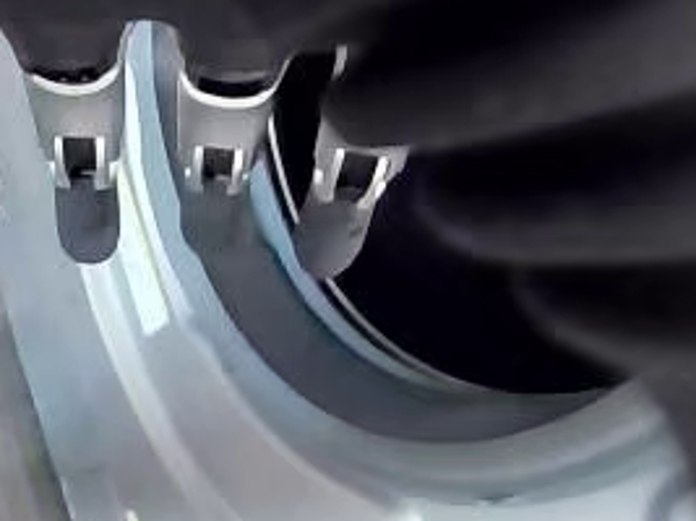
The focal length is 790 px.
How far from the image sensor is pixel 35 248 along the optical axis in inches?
20.78

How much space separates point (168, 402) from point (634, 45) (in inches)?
14.41

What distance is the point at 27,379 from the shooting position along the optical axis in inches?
22.57

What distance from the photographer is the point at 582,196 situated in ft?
0.235

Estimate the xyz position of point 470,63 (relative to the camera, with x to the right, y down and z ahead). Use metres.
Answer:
(0.009, -0.015, 0.067)

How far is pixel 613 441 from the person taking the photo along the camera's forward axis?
0.241 metres

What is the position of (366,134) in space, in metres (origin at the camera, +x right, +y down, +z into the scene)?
(0.001, -0.012, 0.081)

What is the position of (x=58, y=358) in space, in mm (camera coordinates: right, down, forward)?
(-203, 68, 528)

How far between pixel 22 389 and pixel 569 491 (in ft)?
1.470

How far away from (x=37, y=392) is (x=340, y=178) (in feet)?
1.607

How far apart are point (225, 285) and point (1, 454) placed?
29.0 cm

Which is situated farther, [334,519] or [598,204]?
[334,519]

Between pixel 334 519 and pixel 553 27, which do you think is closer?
pixel 553 27

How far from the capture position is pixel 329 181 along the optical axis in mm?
143

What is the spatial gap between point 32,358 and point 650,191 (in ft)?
1.833

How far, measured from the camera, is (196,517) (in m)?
0.420

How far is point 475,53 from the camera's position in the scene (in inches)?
2.64

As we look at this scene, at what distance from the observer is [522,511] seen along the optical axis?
26.9cm

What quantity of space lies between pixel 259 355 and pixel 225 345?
0.019 meters

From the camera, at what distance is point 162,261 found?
1.256 feet
